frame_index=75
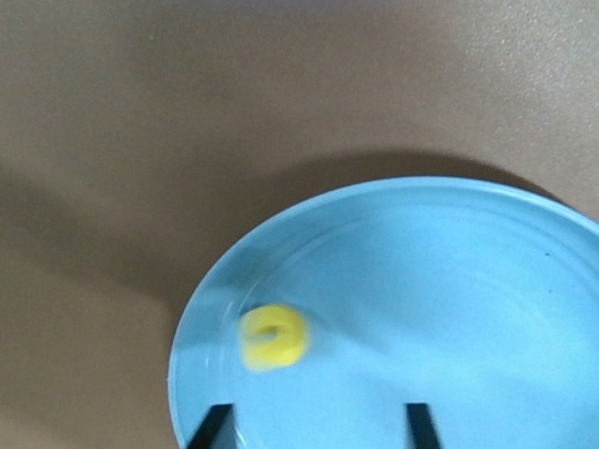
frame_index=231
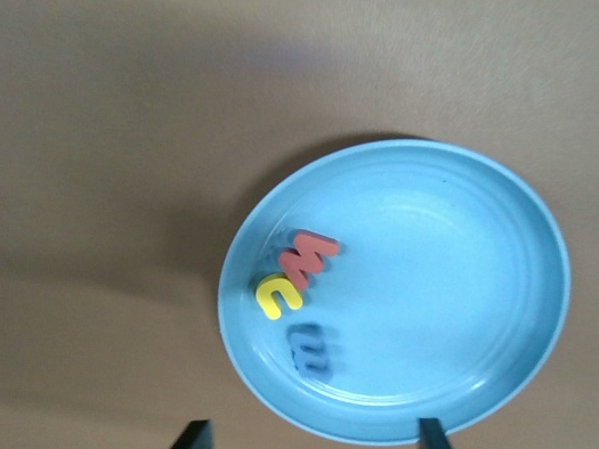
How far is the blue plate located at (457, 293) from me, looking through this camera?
10.5 in.
